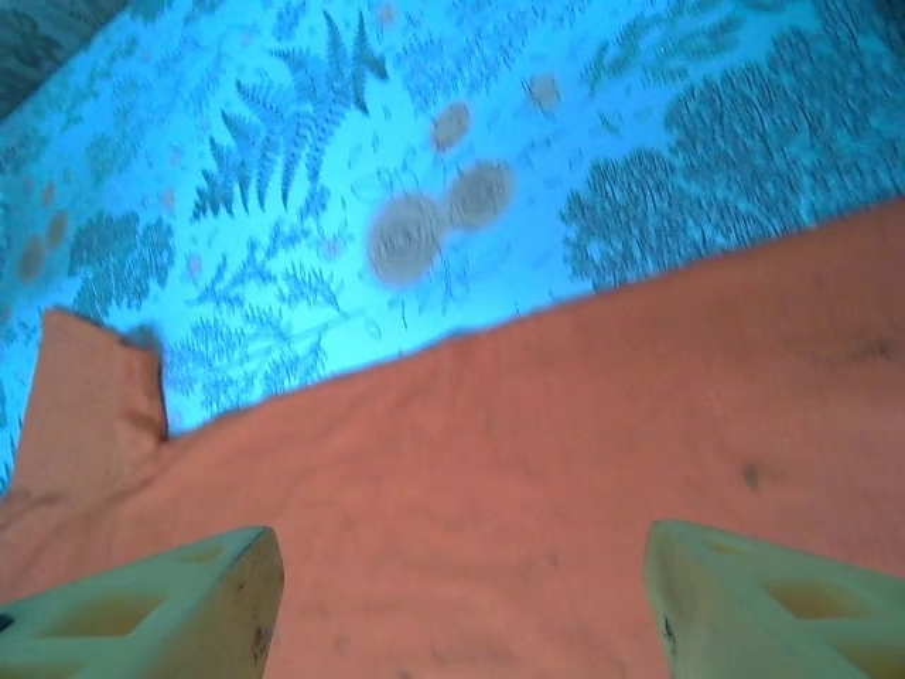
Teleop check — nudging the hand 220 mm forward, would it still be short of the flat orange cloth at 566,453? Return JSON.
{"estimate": false}
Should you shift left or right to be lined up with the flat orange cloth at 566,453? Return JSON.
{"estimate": "right"}
